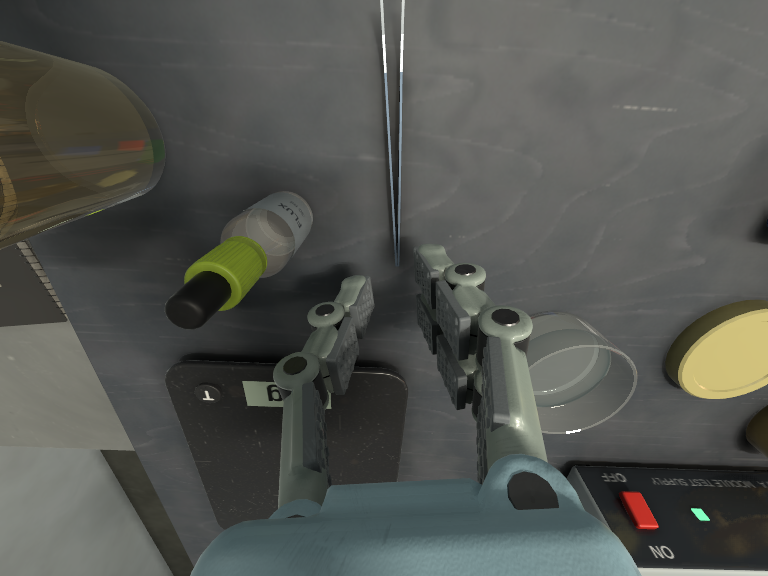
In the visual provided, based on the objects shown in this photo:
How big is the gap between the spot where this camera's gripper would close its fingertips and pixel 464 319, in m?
0.06

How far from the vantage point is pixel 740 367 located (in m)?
0.21

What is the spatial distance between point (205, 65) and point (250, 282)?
11.6cm

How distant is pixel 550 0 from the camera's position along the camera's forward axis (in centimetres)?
13.3

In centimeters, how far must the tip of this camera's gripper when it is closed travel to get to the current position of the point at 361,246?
5.2

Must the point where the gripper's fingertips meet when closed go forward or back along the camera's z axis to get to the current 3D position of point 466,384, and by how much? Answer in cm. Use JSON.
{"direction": "back", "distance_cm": 3.7}

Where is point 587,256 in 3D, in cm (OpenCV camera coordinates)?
(12.4, -1.9, 18.8)

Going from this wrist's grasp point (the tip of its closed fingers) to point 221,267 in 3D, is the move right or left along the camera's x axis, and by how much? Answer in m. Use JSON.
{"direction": "left", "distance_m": 0.054}

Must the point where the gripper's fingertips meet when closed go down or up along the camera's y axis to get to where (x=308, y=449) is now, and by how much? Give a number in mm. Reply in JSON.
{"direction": "down", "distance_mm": 36}

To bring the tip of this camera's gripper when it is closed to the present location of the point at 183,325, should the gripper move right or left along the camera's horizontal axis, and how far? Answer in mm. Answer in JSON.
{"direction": "left", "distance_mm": 60}

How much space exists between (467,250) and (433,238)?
22 millimetres

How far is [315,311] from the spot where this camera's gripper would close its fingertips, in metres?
0.04

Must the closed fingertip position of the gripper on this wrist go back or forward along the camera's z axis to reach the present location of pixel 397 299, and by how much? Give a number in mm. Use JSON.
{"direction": "forward", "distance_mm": 56}

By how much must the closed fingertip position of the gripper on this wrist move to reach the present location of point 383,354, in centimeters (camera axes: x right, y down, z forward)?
(-0.5, 4.4, 7.8)

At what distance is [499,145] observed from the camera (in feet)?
0.52

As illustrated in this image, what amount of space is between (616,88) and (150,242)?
0.26m

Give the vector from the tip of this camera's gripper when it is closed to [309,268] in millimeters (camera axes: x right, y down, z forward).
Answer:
(-51, -17, 46)

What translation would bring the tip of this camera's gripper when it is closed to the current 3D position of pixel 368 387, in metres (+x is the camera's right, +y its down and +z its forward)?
(-0.016, 0.065, 0.068)

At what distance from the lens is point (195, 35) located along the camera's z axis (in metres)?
0.14

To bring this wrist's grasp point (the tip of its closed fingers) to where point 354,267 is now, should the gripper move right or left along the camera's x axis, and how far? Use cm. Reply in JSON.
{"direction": "left", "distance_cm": 2.3}
